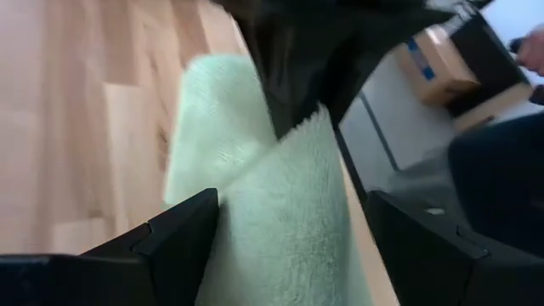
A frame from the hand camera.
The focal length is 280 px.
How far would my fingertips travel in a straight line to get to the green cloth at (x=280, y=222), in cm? around 1.3 centimeters
